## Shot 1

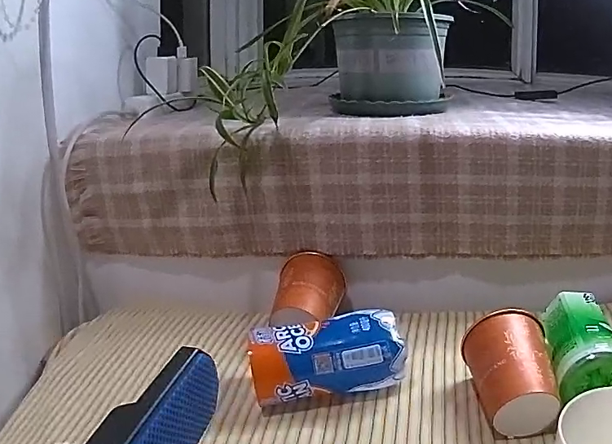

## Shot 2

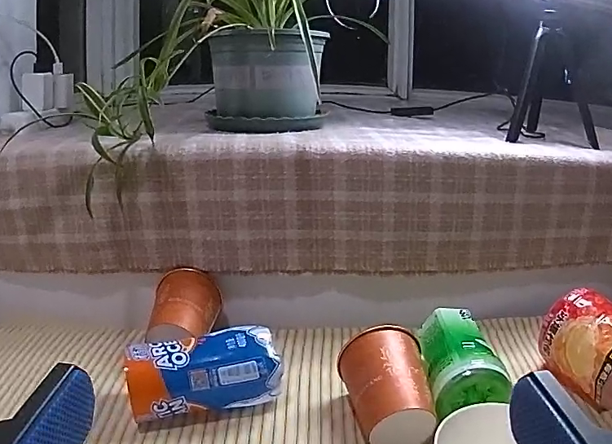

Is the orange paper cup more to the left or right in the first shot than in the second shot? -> right
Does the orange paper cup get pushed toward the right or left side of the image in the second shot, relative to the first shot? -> left
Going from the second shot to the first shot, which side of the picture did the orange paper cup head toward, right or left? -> right
